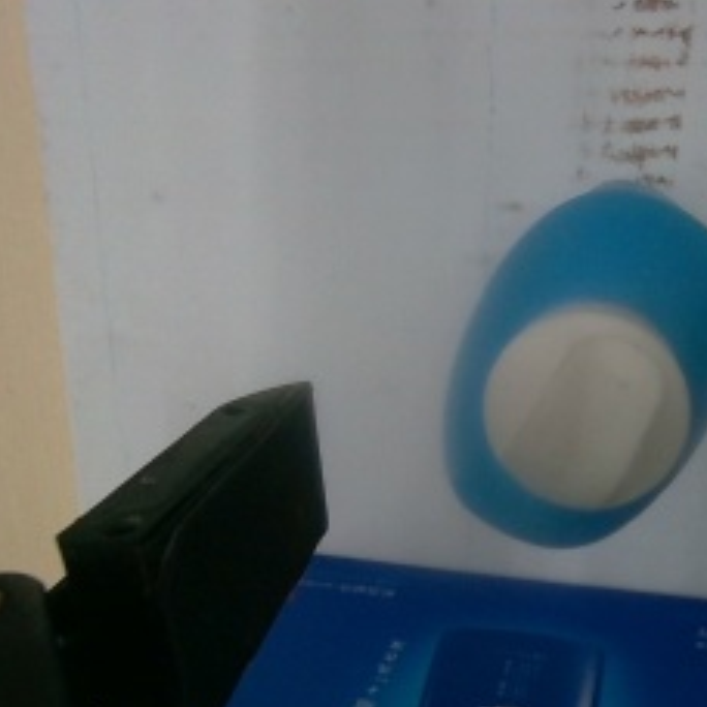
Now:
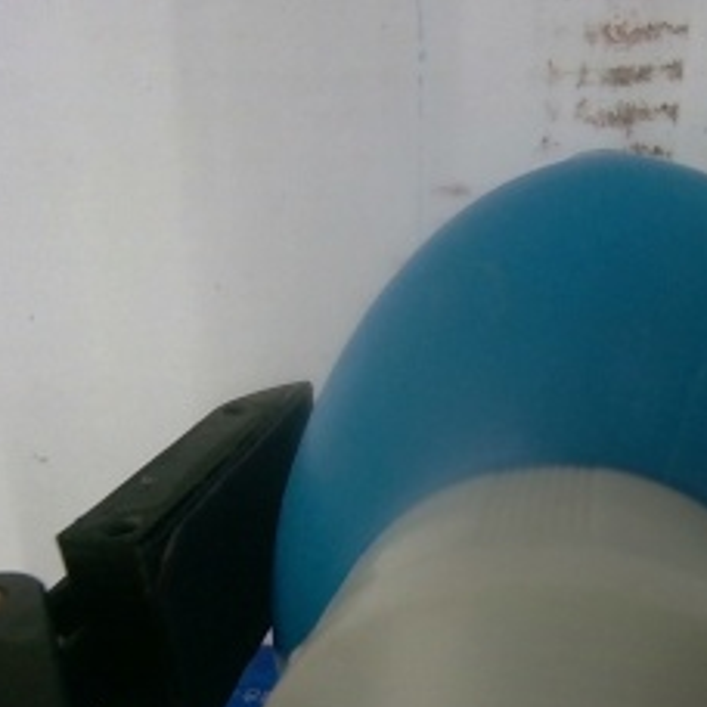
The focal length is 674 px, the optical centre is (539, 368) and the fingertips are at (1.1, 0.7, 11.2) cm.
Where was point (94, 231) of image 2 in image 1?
[247, 234]
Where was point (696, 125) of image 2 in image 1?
[690, 161]
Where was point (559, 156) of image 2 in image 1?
[591, 184]
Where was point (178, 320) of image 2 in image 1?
[303, 303]
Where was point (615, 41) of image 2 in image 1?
[631, 101]
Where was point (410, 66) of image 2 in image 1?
[483, 117]
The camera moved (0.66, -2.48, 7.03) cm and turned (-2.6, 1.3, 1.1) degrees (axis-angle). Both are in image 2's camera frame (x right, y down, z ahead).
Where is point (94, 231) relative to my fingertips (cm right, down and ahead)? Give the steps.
Match in image 1: (247, 234)
Lens distortion: small
With the camera's turn undone = (247, 234) rotated by (2.6, -1.3, -1.1) degrees = (223, 206)
Parallax in x = 223 - 94 = 129 px
Pixels from centre = 223 - 539 = -316 px
Depth = (focal length * move right - pixels from centre * move ahead) / parallax = (674 * 0.66 - (-316) * 7.03) / 129 = (444.84 - (-2221.48)) / 129 = 2666.32 / 129 = 20.7 cm
Right of the camera ≈ -13.9 cm
Down from the camera ≈ -4.2 cm
From the fingertips = (right, down, depth) - fingertips = (-13.9, -4.2, 20.7) - (1.1, 0.7, 11.2) = (-15.0, -4.9, 9.5) cm
Between the fingers? no
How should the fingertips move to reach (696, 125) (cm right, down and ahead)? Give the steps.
Match in image 1: (690, 161)
Lens distortion: small
With the camera's turn undone = (690, 161) rotated by (2.6, -1.3, -1.1) degrees = (672, 125)
Parallax in x = 672 - 696 = -24 px
Pixels from centre = 672 - 539 = 133 px
Depth = (focal length * move right - pixels from centre * move ahead) / parallax = (674 * 0.66 - 133 * 7.03) / (-24) = (444.84 - 934.99) / (-24) = -490.15 / (-24) = 20.4 cm
Right of the camera = (x - centre x) * depth / focal length = (696 - 539) * 20.4 / 674 = 4.8 cm
Down from the camera = (y - centre y) * depth / focal length = (125 - 368) * 20.4 / 674 = -7.4 cm
From the fingertips = (right, down, depth) - fingertips = (4.8, -7.4, 20.4) - (1.1, 0.7, 11.2) = (3.7, -8.1, 9.2) cm
Between the fingers? no
